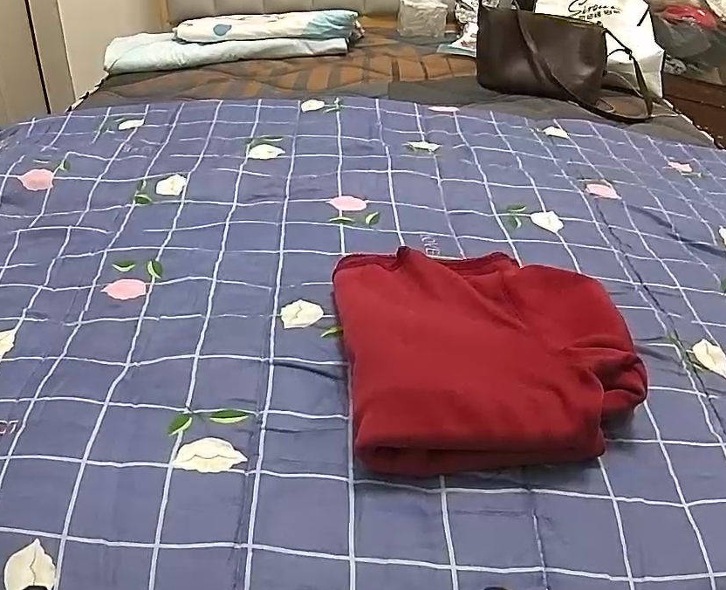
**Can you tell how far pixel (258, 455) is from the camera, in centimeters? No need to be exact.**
48 cm.

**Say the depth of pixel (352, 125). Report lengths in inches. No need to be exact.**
42 in.

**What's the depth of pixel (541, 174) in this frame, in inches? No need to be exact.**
38 in.

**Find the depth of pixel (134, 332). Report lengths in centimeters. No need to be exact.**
61 cm.

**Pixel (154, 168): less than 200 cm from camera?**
Yes.

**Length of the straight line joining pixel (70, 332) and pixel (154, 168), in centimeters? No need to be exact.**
38 cm.

